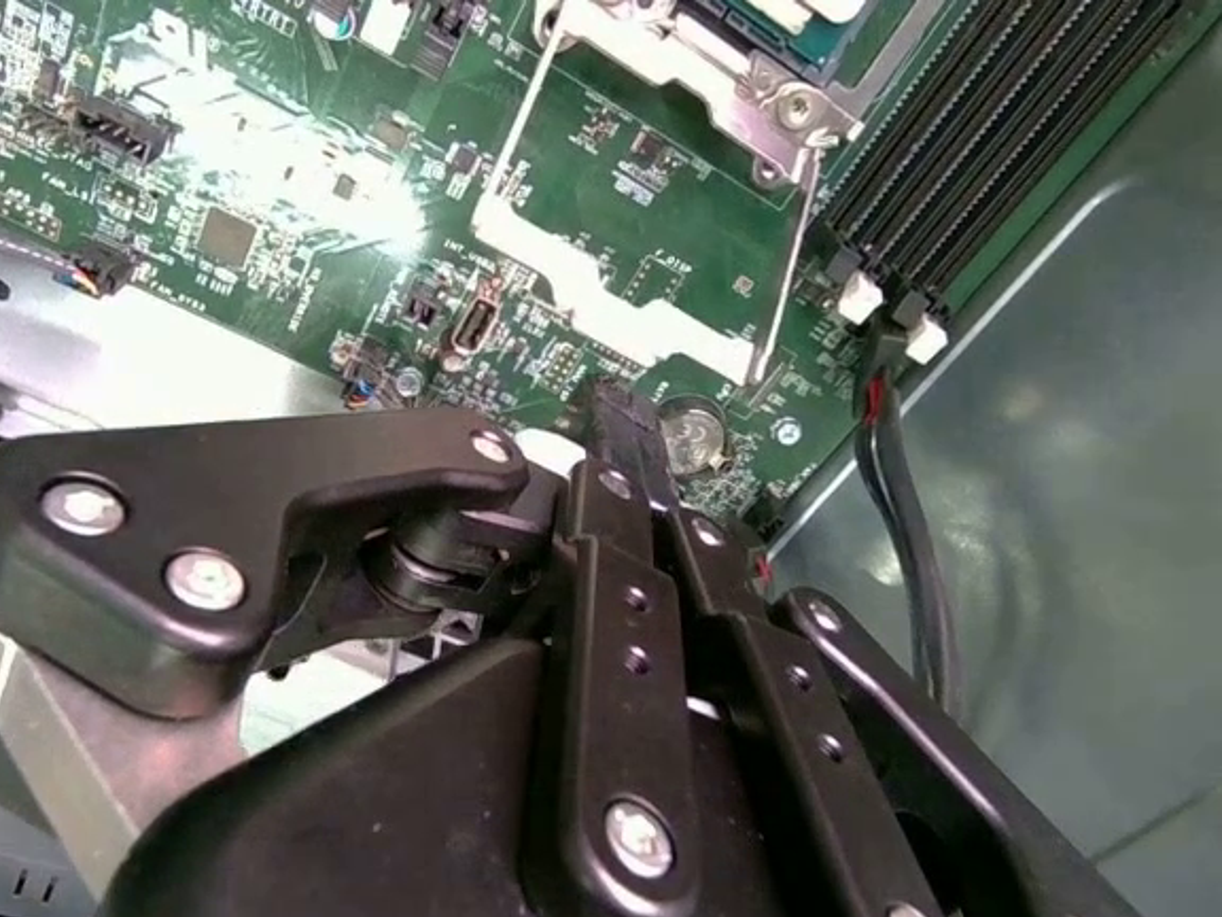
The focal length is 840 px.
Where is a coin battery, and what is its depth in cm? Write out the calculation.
Pixel: (701, 436)
Opposite edges: (687, 395), (704, 470)
Apparent size = sqrt((704 - 687)^2 + (470 - 395)^2) = 77 px
Physical size: about 2.1 cm
Depth = focal length * physical size / apparent size = 840 * 2.1 / 77 = 22.9 cm
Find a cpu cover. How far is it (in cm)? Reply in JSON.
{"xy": [565, 253], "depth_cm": 14.5}
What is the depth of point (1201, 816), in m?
0.121
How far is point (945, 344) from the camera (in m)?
0.210
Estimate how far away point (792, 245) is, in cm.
19.4
